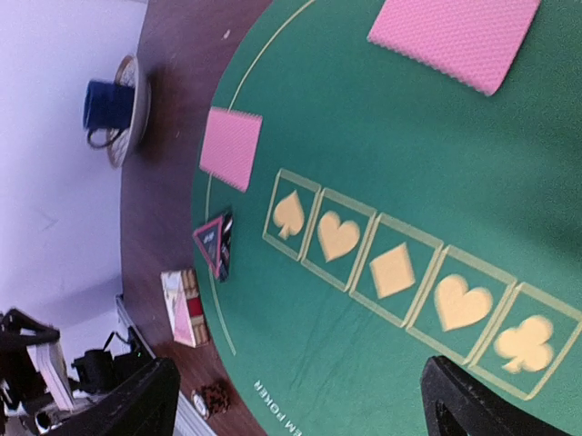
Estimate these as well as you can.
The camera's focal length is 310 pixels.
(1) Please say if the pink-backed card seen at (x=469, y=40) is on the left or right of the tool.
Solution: Right.
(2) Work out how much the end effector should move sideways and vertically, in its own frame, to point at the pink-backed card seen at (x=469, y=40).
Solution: 0.090 m right and 0.121 m up.
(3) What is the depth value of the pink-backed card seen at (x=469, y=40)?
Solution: 0.127 m.
